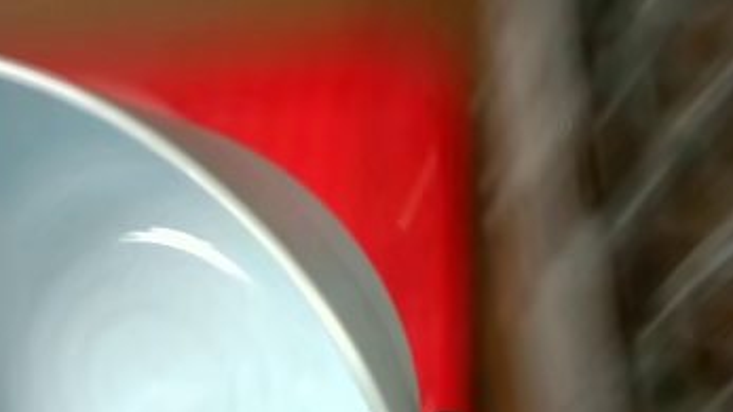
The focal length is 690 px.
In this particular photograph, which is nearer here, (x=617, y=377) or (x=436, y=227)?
(x=617, y=377)

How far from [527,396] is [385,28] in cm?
17.9

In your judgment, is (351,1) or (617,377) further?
(351,1)

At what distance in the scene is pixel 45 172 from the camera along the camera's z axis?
0.417ft

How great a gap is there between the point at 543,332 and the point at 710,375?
64 millimetres

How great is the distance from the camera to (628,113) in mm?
280

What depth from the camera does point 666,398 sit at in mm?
251

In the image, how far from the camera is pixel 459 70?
1.008ft

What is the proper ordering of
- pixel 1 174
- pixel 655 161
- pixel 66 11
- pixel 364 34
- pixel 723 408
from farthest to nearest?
pixel 66 11, pixel 364 34, pixel 655 161, pixel 723 408, pixel 1 174

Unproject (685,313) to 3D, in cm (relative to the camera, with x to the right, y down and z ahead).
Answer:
(12.3, 4.2, 25.6)

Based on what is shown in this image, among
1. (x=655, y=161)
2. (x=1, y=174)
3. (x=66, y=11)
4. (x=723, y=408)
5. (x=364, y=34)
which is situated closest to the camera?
(x=1, y=174)

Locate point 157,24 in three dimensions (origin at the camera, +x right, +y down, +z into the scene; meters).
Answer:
(-0.105, -0.092, 0.352)

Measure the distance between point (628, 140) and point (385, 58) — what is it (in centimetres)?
11.7

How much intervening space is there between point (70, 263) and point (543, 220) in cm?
19.2

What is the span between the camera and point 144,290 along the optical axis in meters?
0.136

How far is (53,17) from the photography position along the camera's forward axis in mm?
366

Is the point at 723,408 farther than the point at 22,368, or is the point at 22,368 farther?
the point at 723,408

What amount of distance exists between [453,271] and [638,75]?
0.115 m

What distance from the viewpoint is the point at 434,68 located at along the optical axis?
12.36 inches

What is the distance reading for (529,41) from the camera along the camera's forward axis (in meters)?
0.299

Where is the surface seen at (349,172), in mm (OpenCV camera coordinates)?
(-7, -15, 309)

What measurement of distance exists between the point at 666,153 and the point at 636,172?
0.048 feet

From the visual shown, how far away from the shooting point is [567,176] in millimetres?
280
